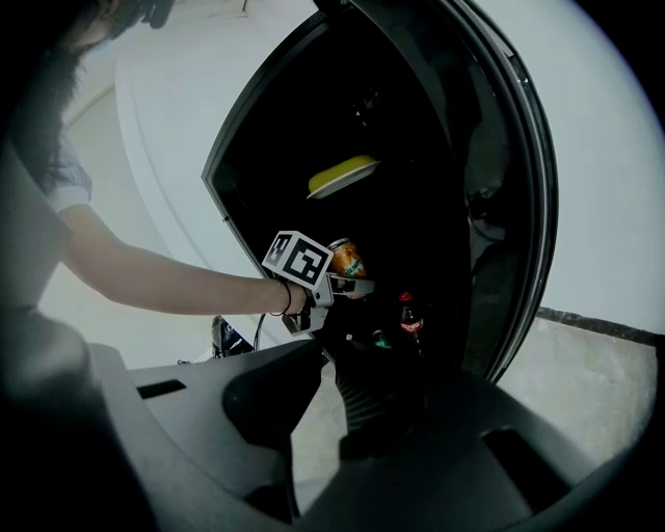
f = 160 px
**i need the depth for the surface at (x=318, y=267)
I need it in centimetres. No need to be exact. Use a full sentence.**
In camera coordinates, the surface at (x=318, y=267) has a depth of 22 cm.

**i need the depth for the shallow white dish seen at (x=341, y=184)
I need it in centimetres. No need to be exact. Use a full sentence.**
The z-distance from the camera to the shallow white dish seen at (x=341, y=184) is 25 cm.

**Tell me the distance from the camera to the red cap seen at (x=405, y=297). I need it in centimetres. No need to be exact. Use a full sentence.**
The red cap seen at (x=405, y=297) lies at roughly 33 cm from the camera.

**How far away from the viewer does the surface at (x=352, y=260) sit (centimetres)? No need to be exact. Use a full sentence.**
The depth at the surface at (x=352, y=260) is 29 cm.

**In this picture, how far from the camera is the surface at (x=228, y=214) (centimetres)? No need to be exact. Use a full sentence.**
The z-distance from the camera to the surface at (x=228, y=214) is 26 cm.

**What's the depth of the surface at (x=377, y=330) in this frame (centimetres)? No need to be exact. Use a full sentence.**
The surface at (x=377, y=330) appears at a camera distance of 57 cm.

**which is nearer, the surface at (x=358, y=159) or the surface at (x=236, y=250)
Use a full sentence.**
Between the surface at (x=358, y=159) and the surface at (x=236, y=250), the one that comes first in depth is the surface at (x=358, y=159).

